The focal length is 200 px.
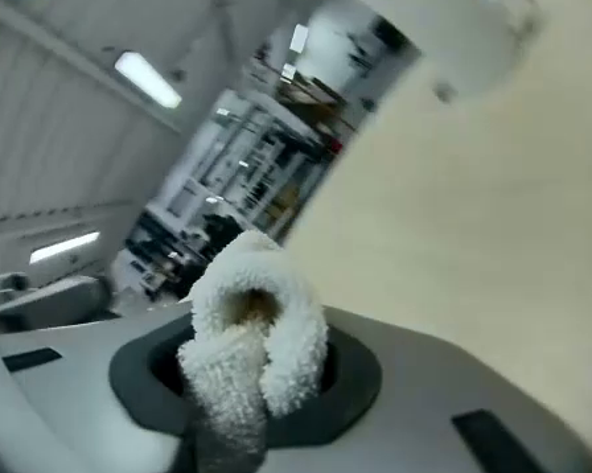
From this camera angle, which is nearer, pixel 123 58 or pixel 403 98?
pixel 403 98

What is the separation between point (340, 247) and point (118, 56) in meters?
2.630

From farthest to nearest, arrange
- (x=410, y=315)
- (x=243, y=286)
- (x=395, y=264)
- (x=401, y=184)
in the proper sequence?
(x=401, y=184), (x=395, y=264), (x=410, y=315), (x=243, y=286)

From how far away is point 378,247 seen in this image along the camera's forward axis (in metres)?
0.292

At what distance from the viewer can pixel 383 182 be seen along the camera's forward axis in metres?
0.363

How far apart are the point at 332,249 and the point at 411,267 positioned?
0.610ft

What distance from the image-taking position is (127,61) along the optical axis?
970 mm

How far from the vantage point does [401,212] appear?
0.939ft

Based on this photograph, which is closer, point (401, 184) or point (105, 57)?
point (401, 184)

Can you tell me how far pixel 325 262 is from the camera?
39.1 cm

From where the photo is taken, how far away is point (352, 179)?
500mm

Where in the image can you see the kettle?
(445, 4)

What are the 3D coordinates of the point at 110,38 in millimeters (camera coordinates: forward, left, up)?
(781, 1644, 1810)

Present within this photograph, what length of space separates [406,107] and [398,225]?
344 millimetres

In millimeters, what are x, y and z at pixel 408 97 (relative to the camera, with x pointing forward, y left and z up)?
(425, -309, 335)

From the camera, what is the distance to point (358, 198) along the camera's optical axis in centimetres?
41.7

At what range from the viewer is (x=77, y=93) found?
2.878 feet

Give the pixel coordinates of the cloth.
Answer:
[250, 334]

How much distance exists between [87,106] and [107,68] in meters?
0.471
